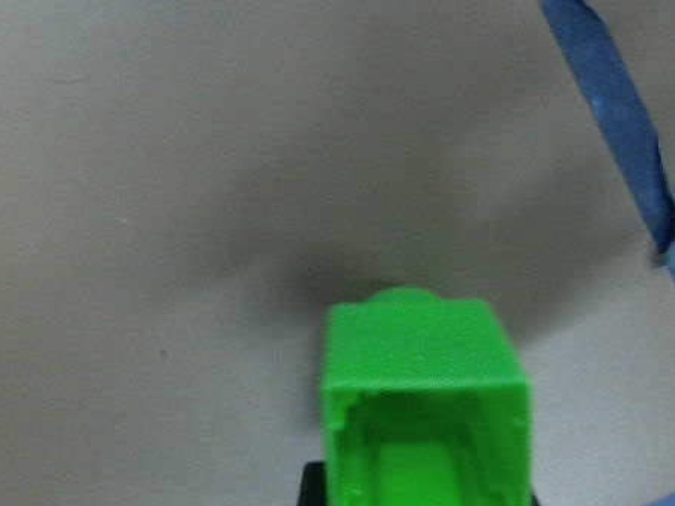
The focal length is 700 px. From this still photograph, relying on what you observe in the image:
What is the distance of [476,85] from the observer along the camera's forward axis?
0.147m

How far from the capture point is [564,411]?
0.535 feet

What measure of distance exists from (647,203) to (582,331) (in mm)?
32

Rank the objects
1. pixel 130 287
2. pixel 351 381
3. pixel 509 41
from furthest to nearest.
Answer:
pixel 130 287 > pixel 509 41 > pixel 351 381

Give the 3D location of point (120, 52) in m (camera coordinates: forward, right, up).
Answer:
(0.152, -0.046, 0.043)

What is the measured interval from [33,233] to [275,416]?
70mm

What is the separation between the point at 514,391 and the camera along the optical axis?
138 mm

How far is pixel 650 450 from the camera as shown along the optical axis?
6.45 inches

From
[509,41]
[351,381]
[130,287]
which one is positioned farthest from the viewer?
[130,287]

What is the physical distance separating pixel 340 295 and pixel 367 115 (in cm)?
4.1

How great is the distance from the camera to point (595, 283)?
15.5cm

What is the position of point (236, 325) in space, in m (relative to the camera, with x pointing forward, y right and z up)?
(0.164, -0.023, -0.017)

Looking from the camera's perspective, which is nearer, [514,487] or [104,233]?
[514,487]

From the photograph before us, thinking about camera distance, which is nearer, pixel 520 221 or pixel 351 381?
pixel 351 381

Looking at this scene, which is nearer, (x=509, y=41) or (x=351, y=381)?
(x=351, y=381)

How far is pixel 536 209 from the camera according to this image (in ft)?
0.498

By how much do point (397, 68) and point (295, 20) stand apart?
0.077ft

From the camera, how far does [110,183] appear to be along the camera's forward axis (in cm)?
15.9

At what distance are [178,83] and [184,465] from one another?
0.301 feet

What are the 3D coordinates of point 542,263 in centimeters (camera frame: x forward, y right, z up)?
(15.4, 4.6, -0.2)

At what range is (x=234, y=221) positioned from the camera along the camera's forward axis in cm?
15.8

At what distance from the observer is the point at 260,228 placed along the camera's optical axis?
15.8 centimetres

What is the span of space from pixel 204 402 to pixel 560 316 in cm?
8.6
